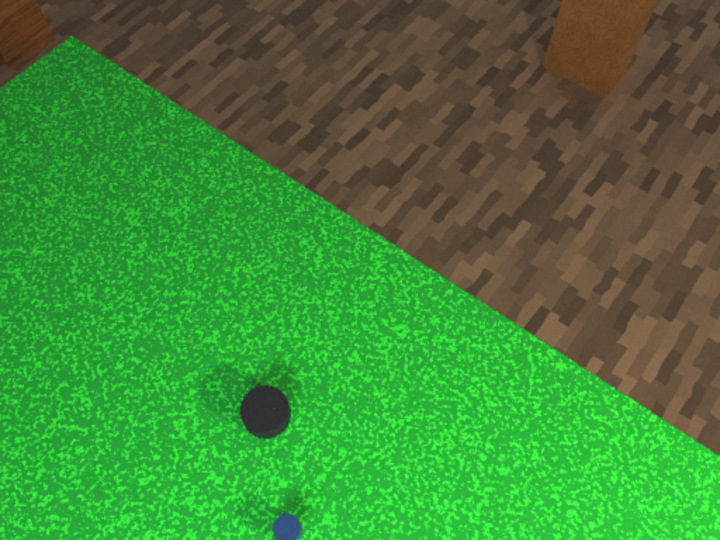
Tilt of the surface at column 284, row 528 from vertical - 90°
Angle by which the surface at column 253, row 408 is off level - 0°
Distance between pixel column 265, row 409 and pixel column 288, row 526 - 11.4 centimeters
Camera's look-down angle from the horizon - 61°
